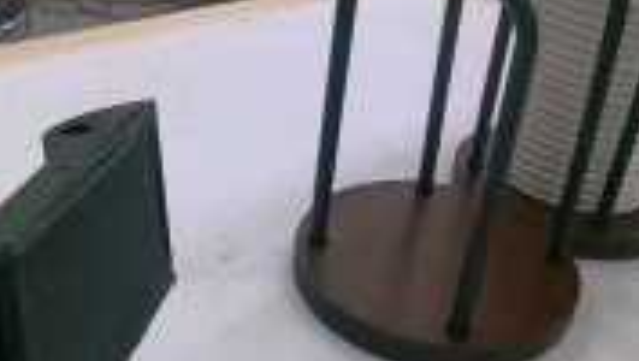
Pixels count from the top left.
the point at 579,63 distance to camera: 0.302 meters
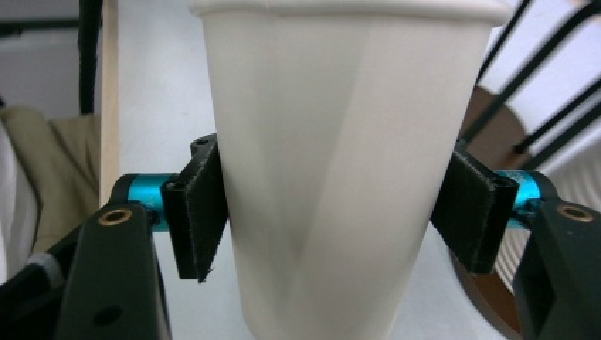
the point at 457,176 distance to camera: 0.085 meters
